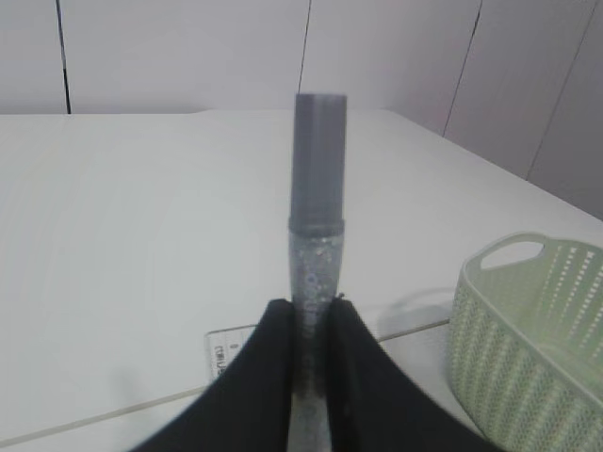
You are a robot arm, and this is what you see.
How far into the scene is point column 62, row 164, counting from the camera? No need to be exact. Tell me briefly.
Seen from the camera, point column 62, row 164 lies at a depth of 562 mm.
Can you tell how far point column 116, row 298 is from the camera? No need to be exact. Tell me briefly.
The distance from the camera to point column 116, row 298 is 370 mm.
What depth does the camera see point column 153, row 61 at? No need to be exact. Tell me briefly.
The z-distance from the camera to point column 153, row 61 is 768 mm.
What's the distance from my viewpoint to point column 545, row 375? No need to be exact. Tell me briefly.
Point column 545, row 375 appears at a camera distance of 243 mm.
